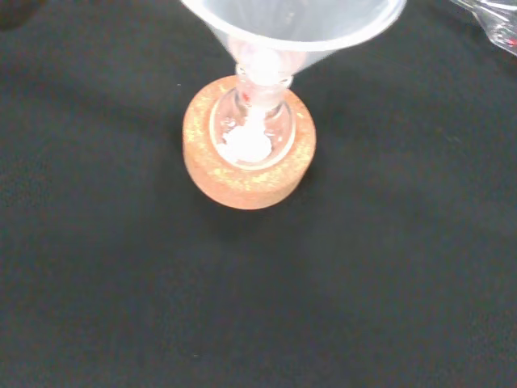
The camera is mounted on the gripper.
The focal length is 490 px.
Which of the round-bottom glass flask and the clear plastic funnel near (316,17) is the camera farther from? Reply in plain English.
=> The round-bottom glass flask, by depth.
